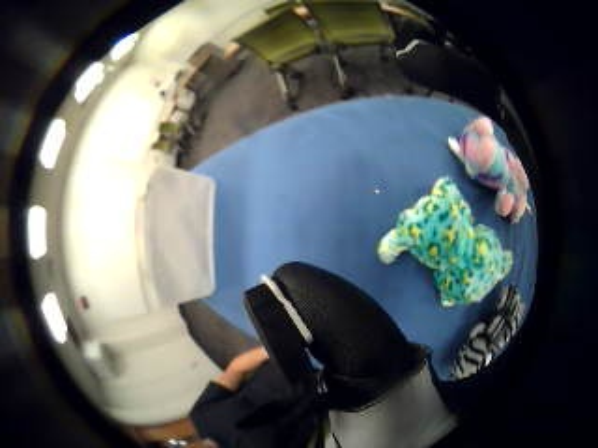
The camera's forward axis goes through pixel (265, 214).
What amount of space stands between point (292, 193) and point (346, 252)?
0.425 feet

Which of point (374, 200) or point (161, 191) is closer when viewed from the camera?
point (374, 200)

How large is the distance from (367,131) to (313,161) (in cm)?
10.1

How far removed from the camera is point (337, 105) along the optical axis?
202 mm

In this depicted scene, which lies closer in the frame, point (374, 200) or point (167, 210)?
point (374, 200)

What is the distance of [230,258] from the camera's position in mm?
336

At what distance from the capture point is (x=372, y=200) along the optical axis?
0.167 metres

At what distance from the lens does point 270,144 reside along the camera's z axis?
0.287 meters

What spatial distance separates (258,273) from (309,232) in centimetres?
13.5

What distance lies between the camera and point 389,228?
151 millimetres

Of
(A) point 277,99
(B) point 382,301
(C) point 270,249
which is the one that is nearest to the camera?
(B) point 382,301

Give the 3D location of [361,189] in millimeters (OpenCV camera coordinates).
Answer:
(134, -35, 178)

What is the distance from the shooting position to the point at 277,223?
0.261 m

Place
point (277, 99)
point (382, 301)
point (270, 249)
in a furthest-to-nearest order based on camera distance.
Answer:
point (277, 99)
point (270, 249)
point (382, 301)

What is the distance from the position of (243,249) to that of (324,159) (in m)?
0.237

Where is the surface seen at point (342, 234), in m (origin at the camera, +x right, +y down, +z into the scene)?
(0.110, 0.028, 0.190)

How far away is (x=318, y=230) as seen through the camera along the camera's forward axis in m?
0.213

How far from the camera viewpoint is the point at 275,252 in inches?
10.17

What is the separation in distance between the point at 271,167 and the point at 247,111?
5.716 feet

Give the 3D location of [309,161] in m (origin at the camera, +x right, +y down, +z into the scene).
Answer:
(0.073, -0.090, 0.231)

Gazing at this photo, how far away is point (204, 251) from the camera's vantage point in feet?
1.161

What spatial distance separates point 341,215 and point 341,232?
0.079 feet
